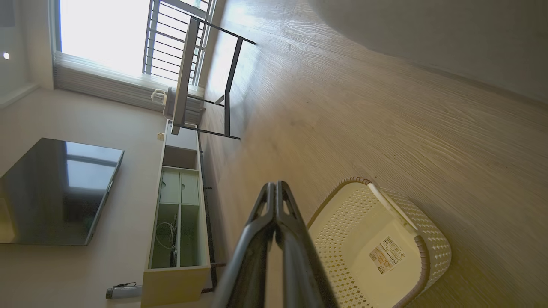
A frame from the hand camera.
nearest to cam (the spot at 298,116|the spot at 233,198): spot at 298,116
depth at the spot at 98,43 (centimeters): 283.9
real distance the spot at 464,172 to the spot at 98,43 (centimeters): 402.7
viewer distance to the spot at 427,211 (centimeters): 42.7
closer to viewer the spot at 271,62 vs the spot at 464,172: spot at 464,172
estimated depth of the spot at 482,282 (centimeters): 33.0
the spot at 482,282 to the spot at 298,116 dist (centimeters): 74.4
